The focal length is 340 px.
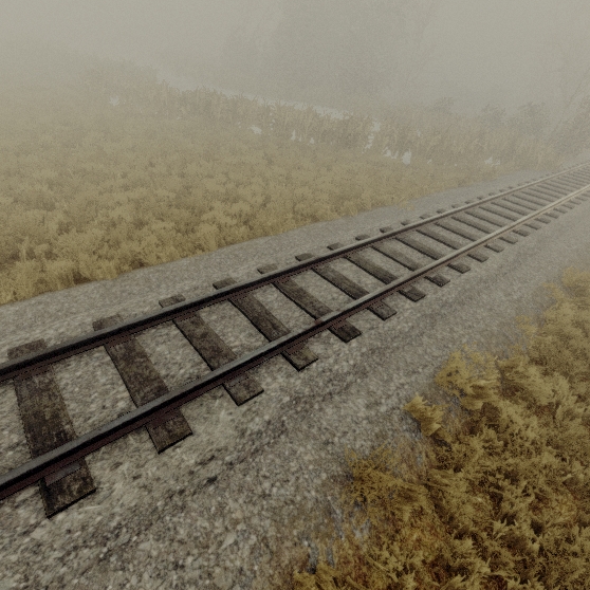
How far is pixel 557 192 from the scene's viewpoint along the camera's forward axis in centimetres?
1519

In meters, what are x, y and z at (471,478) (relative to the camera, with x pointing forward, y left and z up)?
(4.25, -2.15, -2.24)

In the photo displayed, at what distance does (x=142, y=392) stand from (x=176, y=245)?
4.69 metres

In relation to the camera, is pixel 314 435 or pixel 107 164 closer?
pixel 314 435

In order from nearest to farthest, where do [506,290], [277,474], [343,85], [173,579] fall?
[173,579]
[277,474]
[506,290]
[343,85]

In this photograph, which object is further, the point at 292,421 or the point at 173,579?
the point at 292,421

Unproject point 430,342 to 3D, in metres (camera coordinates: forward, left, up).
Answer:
(6.15, -2.44, -0.84)

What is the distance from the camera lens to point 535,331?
22.5 ft

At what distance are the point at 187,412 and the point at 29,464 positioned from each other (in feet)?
5.14

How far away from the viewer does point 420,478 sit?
455 centimetres

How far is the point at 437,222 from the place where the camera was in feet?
33.7

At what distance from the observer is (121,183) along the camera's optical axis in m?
10.3

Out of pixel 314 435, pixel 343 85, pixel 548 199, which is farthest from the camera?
pixel 343 85

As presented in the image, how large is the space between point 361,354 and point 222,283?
2.85 metres

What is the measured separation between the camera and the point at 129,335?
5.06m

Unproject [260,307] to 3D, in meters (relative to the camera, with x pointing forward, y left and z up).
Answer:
(5.99, 0.61, -0.21)

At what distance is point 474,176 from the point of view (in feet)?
56.3

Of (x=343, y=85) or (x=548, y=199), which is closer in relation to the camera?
(x=548, y=199)

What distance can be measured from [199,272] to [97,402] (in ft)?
10.9

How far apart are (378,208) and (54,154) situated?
11.6 m

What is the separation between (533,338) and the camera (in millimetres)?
6829

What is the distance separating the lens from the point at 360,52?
33175mm
